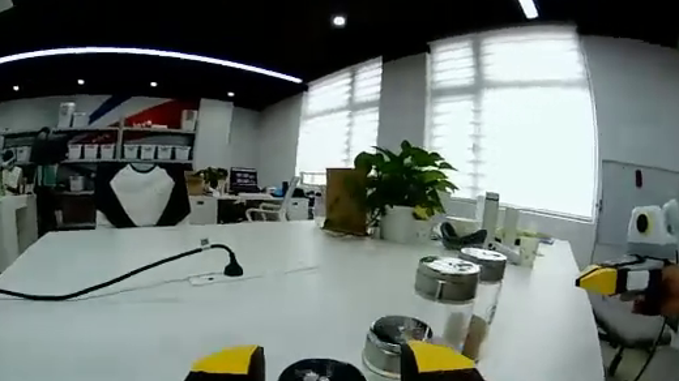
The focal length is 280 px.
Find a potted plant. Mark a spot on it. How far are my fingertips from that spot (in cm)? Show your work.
Where the fingertips would meet: at (330, 332), depth ≈ 12.4 cm
Potted plant: at (406, 180), depth ≈ 91.2 cm
Ahead = object depth - fingertip depth = 91.2 - 12.4 = 78.8 cm
Right of the fingertips ≈ 24.6 cm
Down from the fingertips ≈ -20.8 cm
Straight-line distance = √(ahead² + right² + down²) = √(78.8² + 24.6² + (-20.8)²) = 85.1 cm
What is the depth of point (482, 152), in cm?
217.1
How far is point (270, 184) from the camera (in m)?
4.95
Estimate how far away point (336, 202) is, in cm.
106.0
